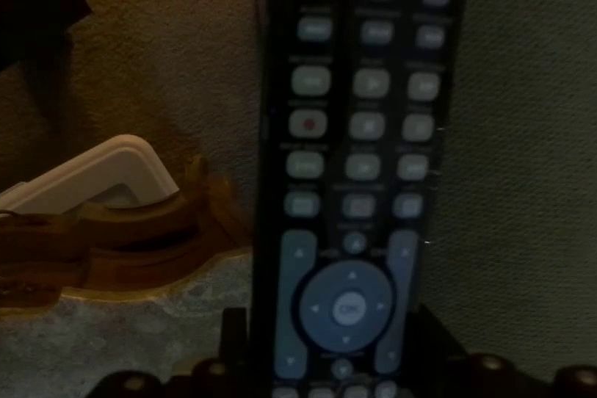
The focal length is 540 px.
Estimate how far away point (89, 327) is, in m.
0.391
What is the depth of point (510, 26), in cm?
24.4
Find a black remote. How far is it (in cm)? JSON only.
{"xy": [360, 53], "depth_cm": 12.8}
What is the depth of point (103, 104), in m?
0.887
